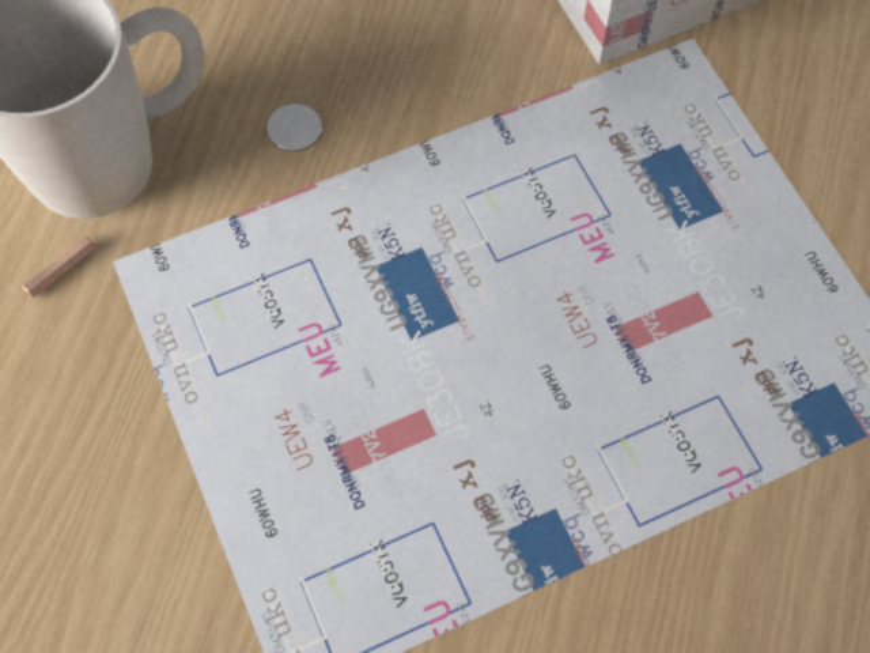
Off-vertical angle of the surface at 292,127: 90°
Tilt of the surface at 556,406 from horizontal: 0°
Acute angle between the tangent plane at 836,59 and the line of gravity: 90°
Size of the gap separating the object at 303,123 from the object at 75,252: 9 centimetres
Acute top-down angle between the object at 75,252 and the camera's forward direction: 45°
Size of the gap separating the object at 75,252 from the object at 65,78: 1 centimetre
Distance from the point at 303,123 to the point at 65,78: 11 centimetres
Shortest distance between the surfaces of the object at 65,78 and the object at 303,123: 4 centimetres
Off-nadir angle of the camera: 25°
